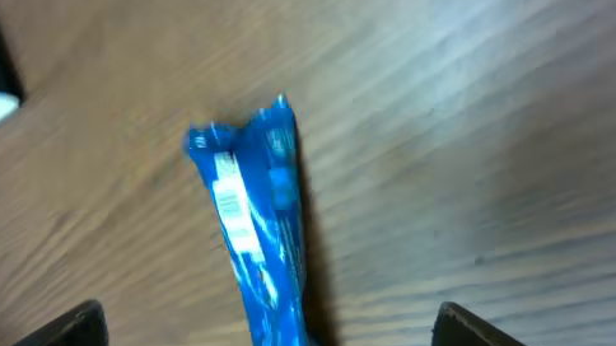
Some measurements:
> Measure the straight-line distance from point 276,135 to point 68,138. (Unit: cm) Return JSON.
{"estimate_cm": 17.8}
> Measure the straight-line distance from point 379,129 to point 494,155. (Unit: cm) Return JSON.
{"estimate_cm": 5.1}
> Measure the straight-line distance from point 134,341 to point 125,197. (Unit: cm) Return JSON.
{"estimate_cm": 11.5}
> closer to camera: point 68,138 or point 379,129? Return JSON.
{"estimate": "point 379,129"}
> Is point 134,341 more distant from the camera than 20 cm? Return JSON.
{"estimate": true}
